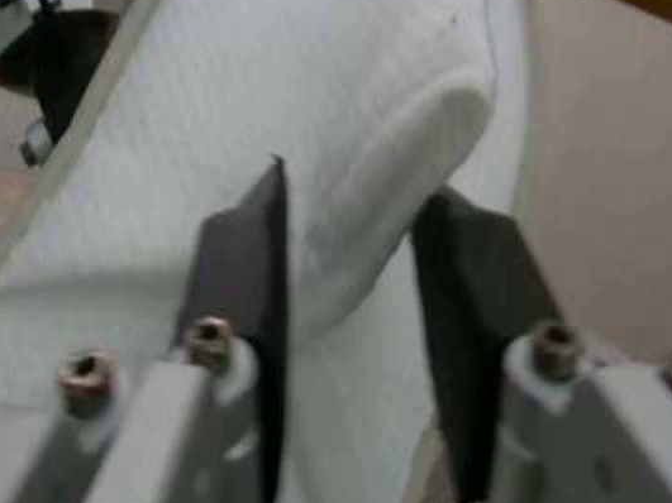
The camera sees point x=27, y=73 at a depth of 17 centimetres.
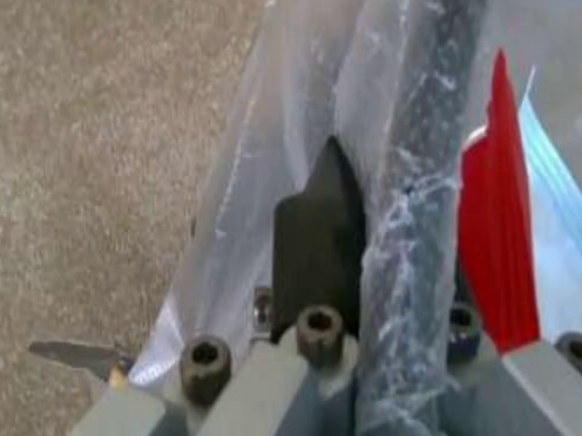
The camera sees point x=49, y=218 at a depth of 39 centimetres.
